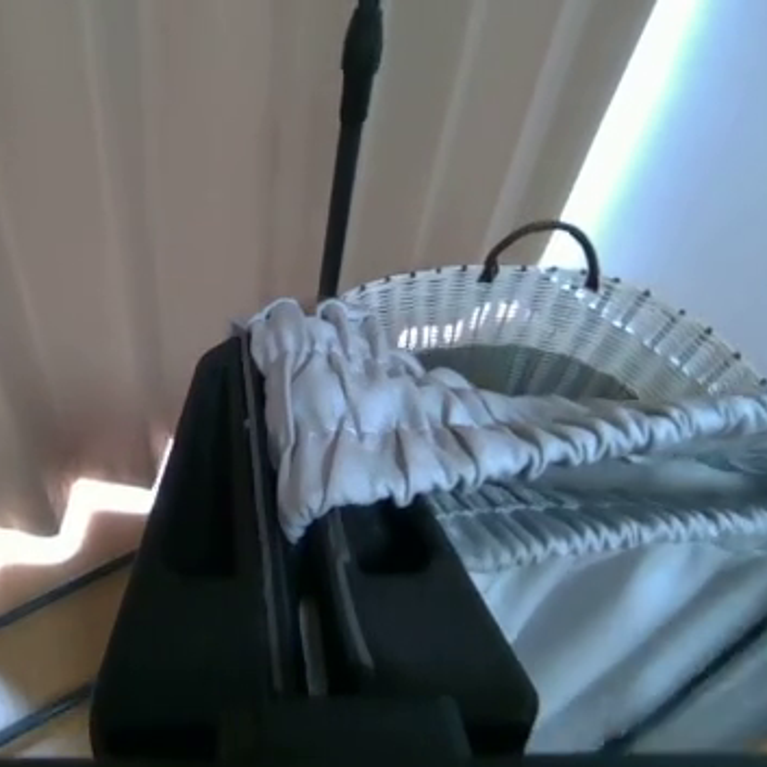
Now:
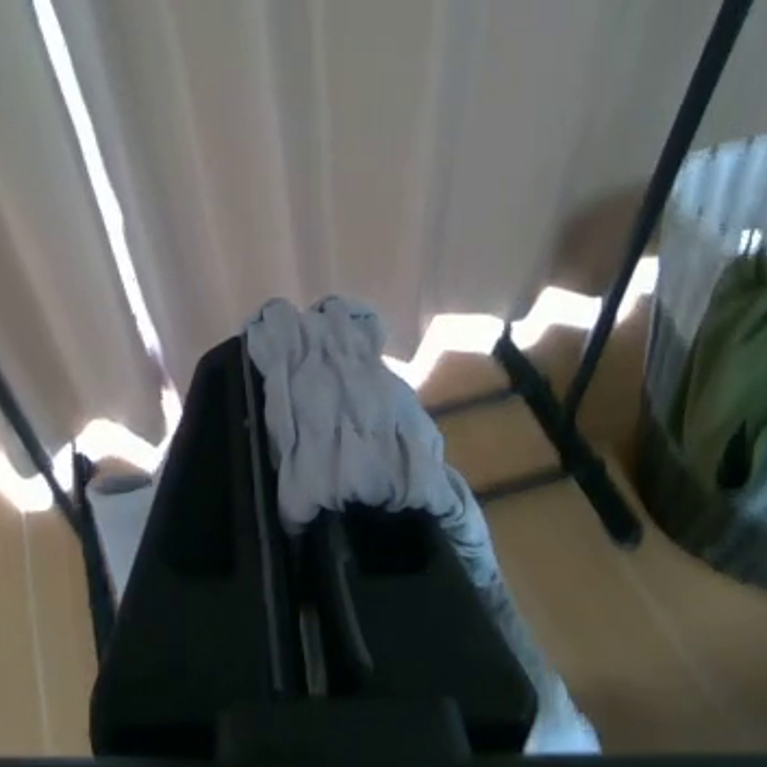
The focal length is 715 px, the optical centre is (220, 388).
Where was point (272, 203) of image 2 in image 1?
out of view
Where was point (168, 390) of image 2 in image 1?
out of view
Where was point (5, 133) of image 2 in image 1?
out of view
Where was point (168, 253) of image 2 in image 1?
out of view
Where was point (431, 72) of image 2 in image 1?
[113, 234]
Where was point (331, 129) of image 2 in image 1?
[27, 290]
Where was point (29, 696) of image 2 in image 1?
out of view
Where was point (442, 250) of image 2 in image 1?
[161, 381]
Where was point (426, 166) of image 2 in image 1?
[128, 313]
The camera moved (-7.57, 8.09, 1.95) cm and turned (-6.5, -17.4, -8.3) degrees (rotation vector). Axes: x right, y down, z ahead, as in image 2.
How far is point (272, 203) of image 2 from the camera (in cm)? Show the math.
In image 1: out of view, so can't triangulate
Depth by eye ≈ 91.7 cm
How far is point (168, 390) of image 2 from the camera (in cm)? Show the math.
In image 1: out of view, so can't triangulate
Depth by eye ≈ 112.3 cm
